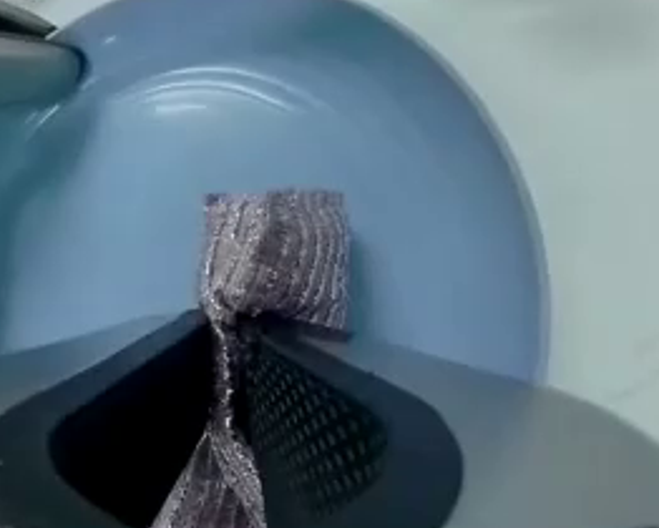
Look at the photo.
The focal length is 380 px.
the plate seen at column 101, row 197 distance to camera ... 15.1 cm
